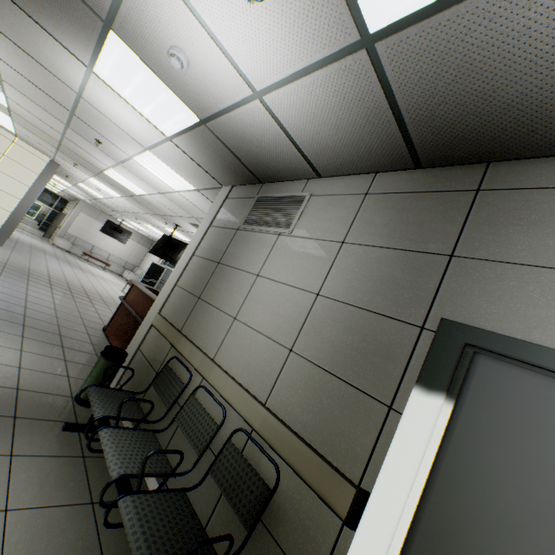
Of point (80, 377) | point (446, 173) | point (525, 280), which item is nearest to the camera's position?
point (525, 280)

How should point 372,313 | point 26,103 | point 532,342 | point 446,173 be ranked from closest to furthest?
point 532,342 < point 372,313 < point 446,173 < point 26,103

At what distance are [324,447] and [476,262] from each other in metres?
1.41

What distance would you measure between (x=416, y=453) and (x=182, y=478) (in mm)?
1870

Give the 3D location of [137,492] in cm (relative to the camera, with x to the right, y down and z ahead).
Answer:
(-84, 130, 167)

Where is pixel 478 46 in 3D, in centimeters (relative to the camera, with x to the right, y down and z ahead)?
(93, -107, 129)

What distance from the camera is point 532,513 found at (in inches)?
41.9

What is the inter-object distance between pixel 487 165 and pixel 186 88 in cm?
256

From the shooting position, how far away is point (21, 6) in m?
2.62

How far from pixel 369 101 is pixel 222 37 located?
110 centimetres

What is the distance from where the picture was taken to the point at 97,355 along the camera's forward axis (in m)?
4.57

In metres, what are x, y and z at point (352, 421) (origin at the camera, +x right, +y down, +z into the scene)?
(0.44, 0.85, 1.64)

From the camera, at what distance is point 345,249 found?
88.9 inches

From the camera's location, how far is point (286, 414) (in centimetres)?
192

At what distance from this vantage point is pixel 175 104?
2898 millimetres

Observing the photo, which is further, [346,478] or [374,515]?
[346,478]

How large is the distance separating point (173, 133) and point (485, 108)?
331cm

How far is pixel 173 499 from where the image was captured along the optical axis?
1768mm

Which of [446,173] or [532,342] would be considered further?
[446,173]

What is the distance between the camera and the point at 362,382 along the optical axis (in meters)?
1.70

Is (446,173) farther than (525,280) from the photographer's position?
Yes

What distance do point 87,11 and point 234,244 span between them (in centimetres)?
234

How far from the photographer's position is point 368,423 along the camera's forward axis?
158cm
